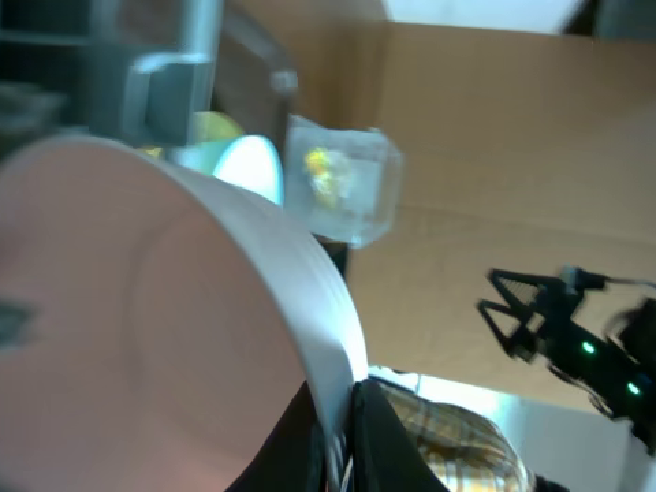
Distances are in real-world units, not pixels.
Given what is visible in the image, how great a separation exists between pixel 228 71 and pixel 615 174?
0.891 metres

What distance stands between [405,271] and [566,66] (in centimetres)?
56.8

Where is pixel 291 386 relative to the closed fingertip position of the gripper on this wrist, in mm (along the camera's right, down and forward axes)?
(-11, 7, 34)

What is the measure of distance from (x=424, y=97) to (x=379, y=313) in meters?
0.532

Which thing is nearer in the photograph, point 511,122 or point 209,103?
point 209,103

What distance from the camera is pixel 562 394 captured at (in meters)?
1.024

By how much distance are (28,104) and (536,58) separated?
1048 mm

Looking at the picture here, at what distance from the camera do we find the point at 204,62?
15.6cm

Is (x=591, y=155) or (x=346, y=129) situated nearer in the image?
(x=346, y=129)

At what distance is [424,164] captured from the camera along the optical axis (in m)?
1.043

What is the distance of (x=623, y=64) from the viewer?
89.5 cm

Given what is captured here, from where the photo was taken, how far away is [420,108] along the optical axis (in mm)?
1027

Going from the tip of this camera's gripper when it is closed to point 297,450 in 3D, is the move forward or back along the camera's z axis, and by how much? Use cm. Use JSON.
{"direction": "back", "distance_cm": 3.2}

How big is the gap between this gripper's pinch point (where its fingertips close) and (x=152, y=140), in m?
0.112

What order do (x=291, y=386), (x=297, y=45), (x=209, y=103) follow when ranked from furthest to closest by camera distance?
(x=297, y=45), (x=209, y=103), (x=291, y=386)

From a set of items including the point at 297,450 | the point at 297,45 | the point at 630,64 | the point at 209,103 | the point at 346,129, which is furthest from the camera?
the point at 630,64

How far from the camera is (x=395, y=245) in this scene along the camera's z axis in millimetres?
1090

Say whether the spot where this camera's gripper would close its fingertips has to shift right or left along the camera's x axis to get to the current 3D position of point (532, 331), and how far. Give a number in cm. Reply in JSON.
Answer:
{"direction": "right", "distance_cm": 25.6}

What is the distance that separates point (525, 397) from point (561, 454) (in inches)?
80.69

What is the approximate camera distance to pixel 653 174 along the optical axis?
0.905 metres

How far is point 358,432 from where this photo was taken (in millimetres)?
70

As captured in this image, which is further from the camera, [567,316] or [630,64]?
[630,64]

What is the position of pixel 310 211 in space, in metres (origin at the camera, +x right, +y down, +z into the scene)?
(-0.024, -0.048, 0.617)

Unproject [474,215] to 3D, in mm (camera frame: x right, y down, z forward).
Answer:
(341, -71, 1026)

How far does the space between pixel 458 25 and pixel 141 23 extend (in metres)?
0.989

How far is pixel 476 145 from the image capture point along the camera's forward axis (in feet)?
3.289

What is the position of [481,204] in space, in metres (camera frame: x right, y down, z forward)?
(0.354, -0.096, 1.017)
